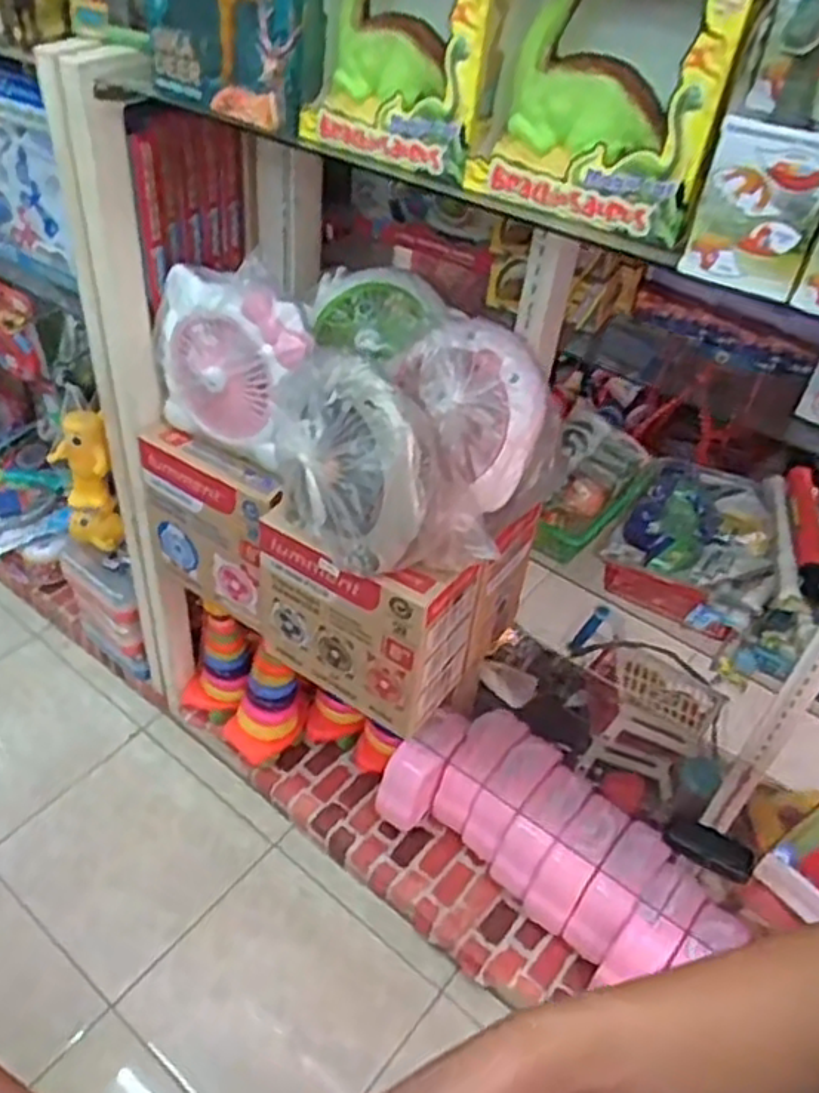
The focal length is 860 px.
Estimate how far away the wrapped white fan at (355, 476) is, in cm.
107.9
